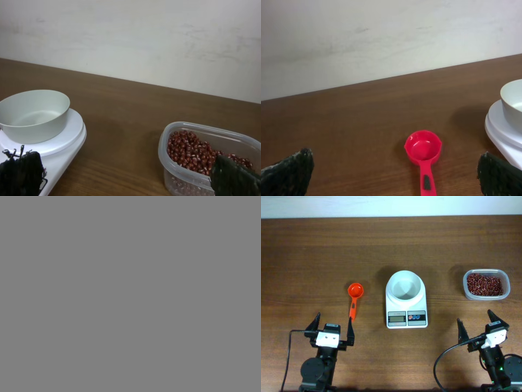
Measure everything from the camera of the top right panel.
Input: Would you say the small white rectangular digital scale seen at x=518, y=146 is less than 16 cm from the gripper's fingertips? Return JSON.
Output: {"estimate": false}
